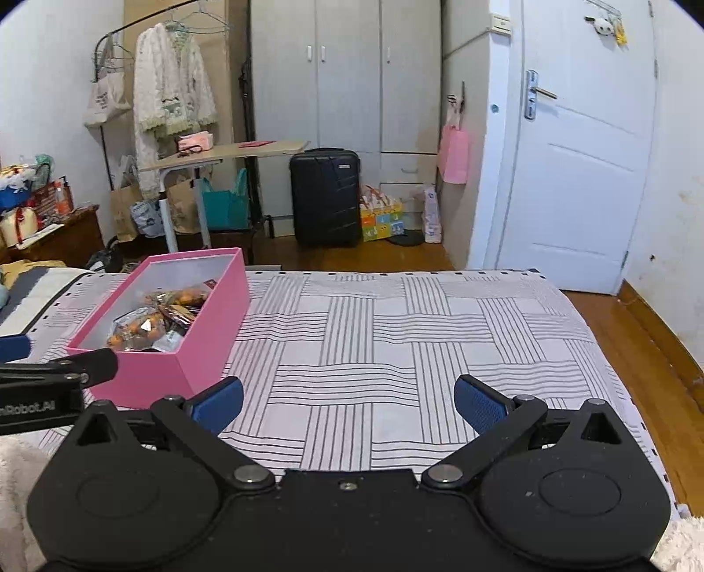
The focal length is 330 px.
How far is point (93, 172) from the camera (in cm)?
141.6
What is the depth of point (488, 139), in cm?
113.6
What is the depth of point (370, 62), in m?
1.442
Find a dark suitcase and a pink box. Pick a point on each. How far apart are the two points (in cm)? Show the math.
Dark suitcase: pixel (324, 175), depth ≈ 158.4 cm
Pink box: pixel (189, 370), depth ≈ 35.9 cm
Gap across the image ≈ 74.5 cm
Depth gap = 158.4 - 35.9 = 122.5 cm
Total distance = sqrt(gap across the image^2 + depth gap^2) = sqrt(74.5^2 + 122.5^2) = 143.4 cm
